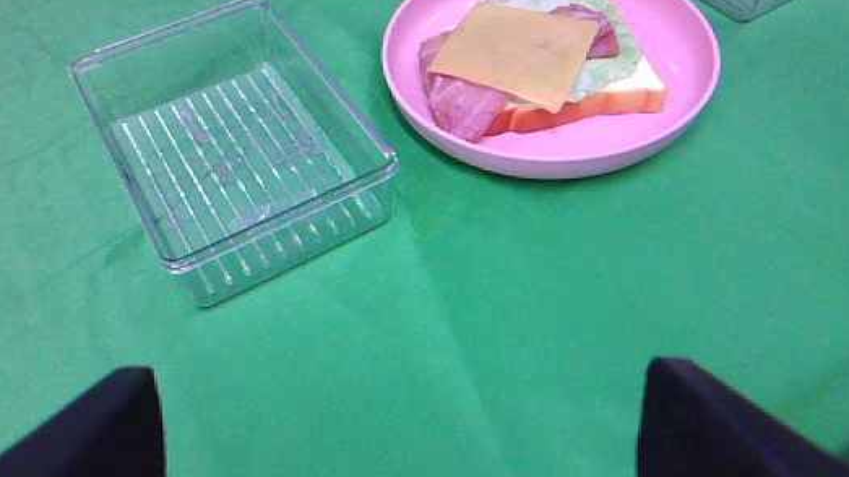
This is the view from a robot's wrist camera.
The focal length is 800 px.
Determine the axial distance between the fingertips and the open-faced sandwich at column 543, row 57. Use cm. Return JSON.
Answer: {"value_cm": 40.1}
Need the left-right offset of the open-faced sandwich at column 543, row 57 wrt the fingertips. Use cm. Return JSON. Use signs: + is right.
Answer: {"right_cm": 9.7}
